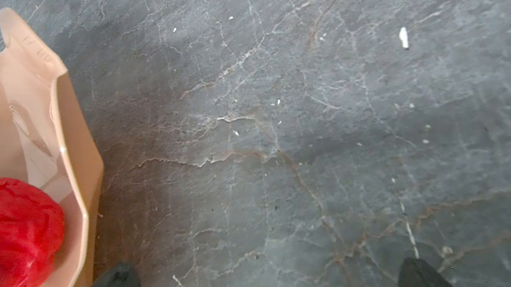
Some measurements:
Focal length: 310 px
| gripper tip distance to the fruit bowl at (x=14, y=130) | 24.3 cm |
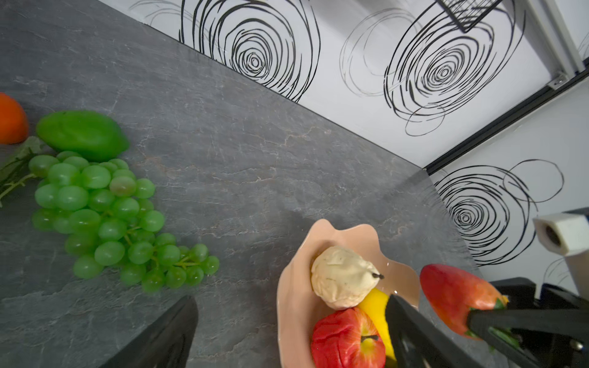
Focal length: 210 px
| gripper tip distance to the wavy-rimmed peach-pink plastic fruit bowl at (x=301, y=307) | 17.5 cm |
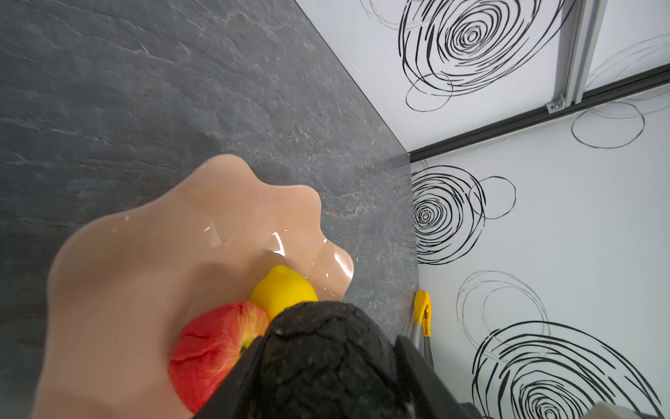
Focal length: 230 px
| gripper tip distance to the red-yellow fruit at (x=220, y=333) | 9.5 cm |
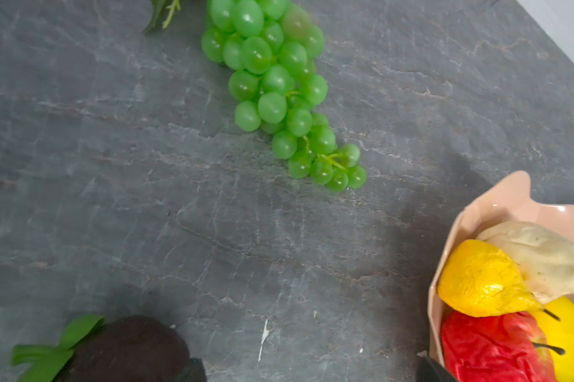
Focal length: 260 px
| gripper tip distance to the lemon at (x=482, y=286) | 14.0 cm |
